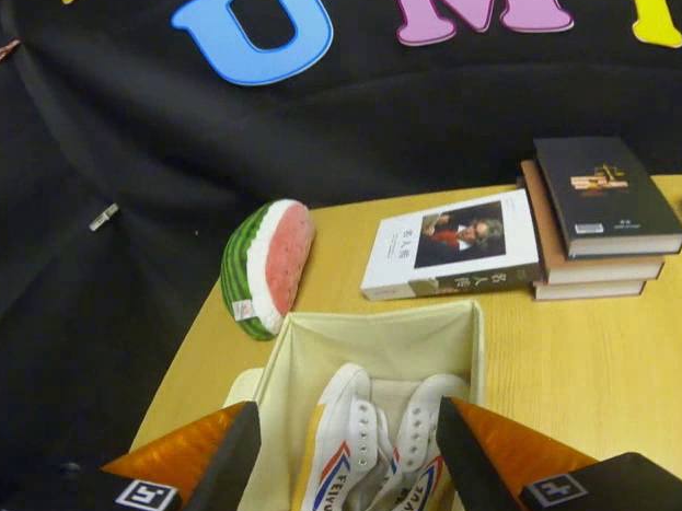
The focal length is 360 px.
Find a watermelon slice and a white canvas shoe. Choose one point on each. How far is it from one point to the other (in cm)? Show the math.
Watermelon slice: pixel (269, 242), depth: about 60.7 cm
White canvas shoe: pixel (347, 453), depth: about 30.1 cm
Gap across the image: about 28.8 cm
Depth gap = 60.7 - 30.1 = 30.6 cm
Total distance = sqrt(gap across the image^2 + depth gap^2) = sqrt(28.8^2 + 30.6^2) = 42.0 cm
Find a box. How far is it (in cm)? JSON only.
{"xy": [411, 344], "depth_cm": 35.4}
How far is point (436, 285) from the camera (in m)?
0.506
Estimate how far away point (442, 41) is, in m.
0.544
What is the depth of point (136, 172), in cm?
88.0
